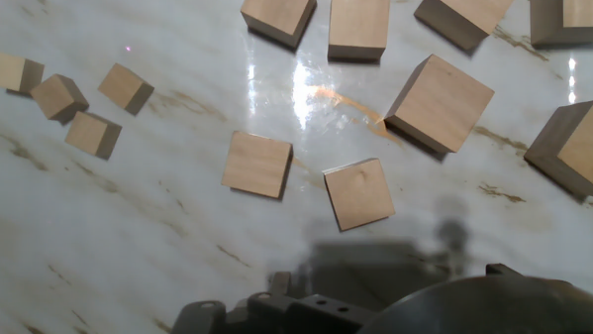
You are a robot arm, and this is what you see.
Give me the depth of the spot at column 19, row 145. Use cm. 43 cm
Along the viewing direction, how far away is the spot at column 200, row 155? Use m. 0.43 m
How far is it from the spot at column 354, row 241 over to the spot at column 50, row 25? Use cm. 35 cm
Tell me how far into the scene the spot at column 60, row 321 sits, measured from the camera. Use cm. 43 cm
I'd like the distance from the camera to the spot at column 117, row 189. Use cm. 43 cm
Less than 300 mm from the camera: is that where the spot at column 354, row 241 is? No
